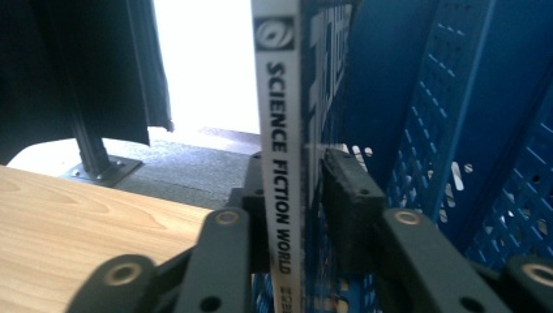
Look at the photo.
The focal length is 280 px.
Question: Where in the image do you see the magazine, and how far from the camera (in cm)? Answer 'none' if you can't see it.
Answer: (281, 131), 5.6cm

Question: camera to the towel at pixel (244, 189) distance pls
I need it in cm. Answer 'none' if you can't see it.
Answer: none

